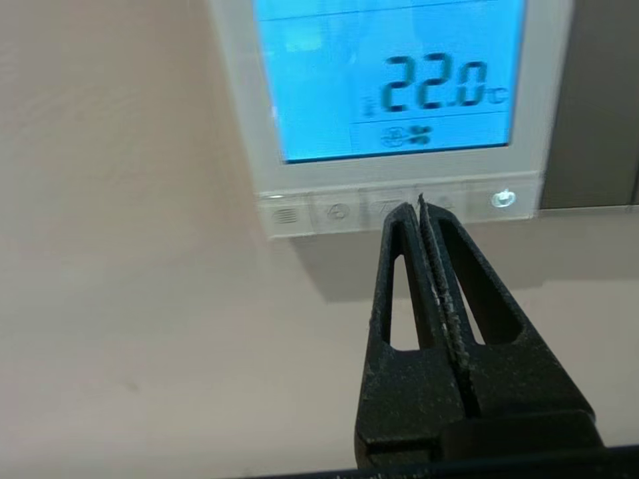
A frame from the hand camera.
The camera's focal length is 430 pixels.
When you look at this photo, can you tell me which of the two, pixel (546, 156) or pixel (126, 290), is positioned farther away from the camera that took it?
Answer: pixel (126, 290)
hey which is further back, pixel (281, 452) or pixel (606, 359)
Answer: pixel (281, 452)
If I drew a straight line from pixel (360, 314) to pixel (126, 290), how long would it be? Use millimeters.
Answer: 93
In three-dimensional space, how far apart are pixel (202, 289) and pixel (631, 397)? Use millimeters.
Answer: 206
